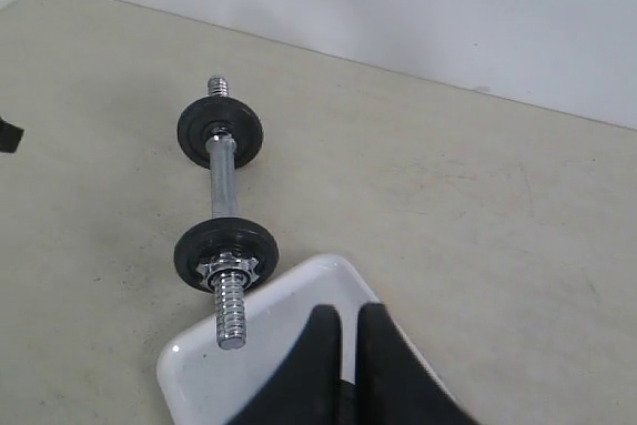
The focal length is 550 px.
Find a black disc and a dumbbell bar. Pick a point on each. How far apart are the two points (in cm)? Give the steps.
Black disc: pixel (215, 235), depth ≈ 46.5 cm
Dumbbell bar: pixel (225, 254), depth ≈ 47.2 cm
Difference across the image ≈ 1.8 cm
Depth difference = 47.2 - 46.5 = 0.7 cm
Distance = √(difference across the image² + depth difference²) = √(1.8² + 0.7²) = 1.9 cm
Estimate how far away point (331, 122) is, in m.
0.682
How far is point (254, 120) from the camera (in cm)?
60.7
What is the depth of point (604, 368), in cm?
44.9
